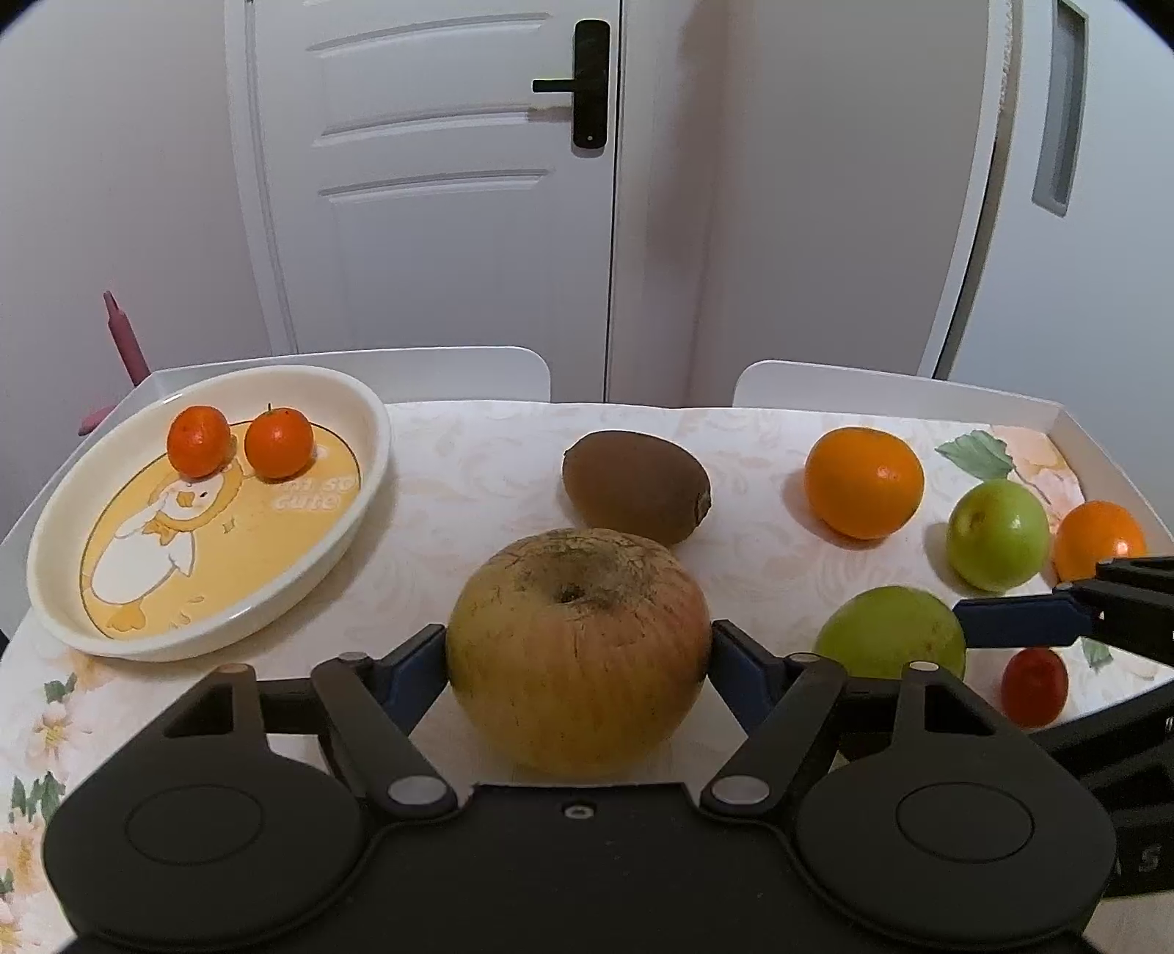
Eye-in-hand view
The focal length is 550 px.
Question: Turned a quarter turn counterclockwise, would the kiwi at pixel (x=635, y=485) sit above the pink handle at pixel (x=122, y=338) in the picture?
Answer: yes

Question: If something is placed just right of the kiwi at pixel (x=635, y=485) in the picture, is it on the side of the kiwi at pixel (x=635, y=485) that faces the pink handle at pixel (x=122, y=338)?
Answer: no

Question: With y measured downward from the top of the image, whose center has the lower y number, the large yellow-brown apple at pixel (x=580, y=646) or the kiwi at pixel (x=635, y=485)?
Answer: the kiwi

